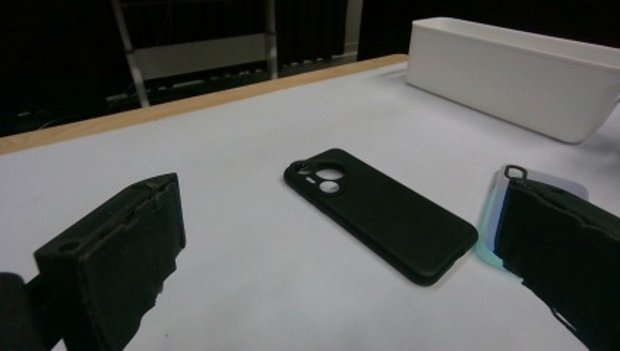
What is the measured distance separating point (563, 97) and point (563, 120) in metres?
0.028

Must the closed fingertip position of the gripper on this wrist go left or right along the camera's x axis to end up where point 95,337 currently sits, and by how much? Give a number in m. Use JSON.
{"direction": "left", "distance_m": 0.049}

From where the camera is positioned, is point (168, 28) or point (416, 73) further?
point (168, 28)

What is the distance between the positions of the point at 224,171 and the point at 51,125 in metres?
1.829

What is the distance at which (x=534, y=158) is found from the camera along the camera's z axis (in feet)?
1.159

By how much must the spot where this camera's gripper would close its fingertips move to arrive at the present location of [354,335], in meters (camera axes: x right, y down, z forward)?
(0.017, 0.086, 0.072)

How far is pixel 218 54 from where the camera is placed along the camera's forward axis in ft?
5.647

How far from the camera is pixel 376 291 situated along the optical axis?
21.0 centimetres

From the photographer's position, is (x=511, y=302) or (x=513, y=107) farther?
(x=513, y=107)

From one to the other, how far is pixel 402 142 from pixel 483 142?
0.100m

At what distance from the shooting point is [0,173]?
30.2 centimetres

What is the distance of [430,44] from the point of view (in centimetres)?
46.7

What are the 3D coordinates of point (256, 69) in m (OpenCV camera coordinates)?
(-0.378, -0.754, 2.246)

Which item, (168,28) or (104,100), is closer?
(104,100)

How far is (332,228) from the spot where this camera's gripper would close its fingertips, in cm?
14.7

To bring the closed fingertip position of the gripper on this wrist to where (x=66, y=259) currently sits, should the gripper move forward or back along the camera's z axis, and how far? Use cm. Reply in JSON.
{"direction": "back", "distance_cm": 6.0}

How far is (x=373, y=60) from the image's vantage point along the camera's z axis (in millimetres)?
692

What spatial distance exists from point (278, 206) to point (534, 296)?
19.6 cm

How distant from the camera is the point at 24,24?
131.0 cm

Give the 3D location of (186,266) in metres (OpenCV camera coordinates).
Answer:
(-0.086, 0.064, 0.221)

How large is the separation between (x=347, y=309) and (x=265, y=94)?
0.366 meters

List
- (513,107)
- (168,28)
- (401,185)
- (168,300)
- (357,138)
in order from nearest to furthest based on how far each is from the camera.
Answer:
(168,300) → (401,185) → (357,138) → (513,107) → (168,28)

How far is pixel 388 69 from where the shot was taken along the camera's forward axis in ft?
1.962

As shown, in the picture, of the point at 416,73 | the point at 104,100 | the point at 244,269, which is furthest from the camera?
the point at 104,100

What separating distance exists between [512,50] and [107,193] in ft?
1.550

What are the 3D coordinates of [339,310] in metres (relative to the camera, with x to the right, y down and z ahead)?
(0.019, 0.084, 0.198)

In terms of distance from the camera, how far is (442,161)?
0.342m
